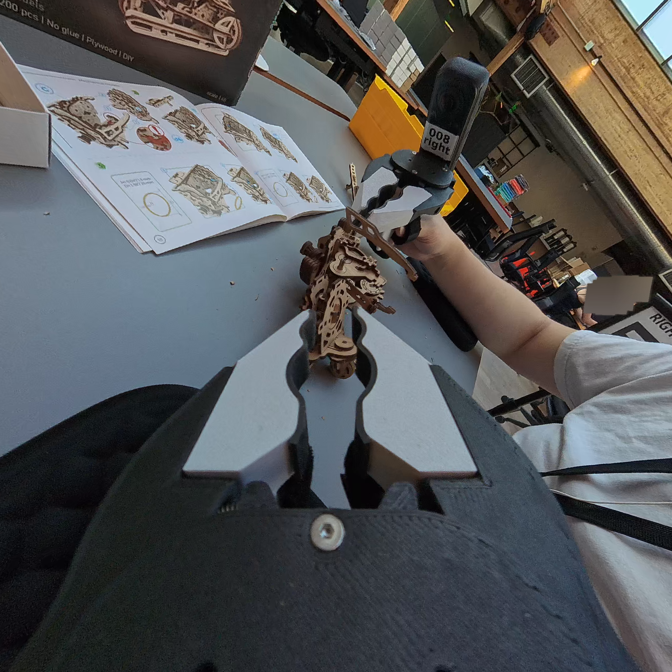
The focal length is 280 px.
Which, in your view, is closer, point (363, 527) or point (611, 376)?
point (363, 527)

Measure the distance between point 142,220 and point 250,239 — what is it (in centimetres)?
8.1

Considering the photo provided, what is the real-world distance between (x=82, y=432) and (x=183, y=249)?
131 mm

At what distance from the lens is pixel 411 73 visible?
9.516 feet

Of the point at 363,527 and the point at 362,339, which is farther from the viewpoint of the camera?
the point at 362,339

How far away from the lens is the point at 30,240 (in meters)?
0.137

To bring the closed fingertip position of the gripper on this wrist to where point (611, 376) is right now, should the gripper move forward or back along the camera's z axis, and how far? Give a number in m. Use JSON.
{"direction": "forward", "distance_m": 0.187}

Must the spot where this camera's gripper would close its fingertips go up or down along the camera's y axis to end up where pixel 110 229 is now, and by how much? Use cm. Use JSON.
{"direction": "up", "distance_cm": 4.8}

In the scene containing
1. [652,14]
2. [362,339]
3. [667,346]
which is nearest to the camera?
[362,339]

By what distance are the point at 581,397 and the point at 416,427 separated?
16.52 inches

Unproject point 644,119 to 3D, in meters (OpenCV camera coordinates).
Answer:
(5.214, -3.664, 4.765)

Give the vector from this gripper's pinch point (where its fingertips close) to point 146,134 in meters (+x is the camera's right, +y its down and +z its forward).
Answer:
(-0.140, -0.135, 0.057)

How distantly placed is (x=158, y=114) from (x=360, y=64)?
119.37 inches

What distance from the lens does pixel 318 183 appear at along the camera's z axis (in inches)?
15.26

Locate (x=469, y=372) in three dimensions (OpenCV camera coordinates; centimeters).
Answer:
(20.0, 5.5, 42.4)

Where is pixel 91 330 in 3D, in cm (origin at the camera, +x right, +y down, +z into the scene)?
(-11.8, -0.2, 13.6)

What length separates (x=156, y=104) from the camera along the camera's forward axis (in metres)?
0.229

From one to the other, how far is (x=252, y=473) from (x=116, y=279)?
0.491 feet

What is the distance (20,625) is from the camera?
0.077 metres

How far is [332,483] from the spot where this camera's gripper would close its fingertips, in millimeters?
114

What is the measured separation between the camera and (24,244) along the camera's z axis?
0.135 meters

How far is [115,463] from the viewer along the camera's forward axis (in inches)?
4.15

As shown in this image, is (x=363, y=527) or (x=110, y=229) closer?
(x=363, y=527)

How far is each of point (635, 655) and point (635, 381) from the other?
0.250 meters

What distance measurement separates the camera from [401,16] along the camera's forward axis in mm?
4775

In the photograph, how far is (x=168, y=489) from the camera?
61 mm

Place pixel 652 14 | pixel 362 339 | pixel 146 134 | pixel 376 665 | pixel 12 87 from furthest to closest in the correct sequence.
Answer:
pixel 652 14, pixel 146 134, pixel 12 87, pixel 362 339, pixel 376 665
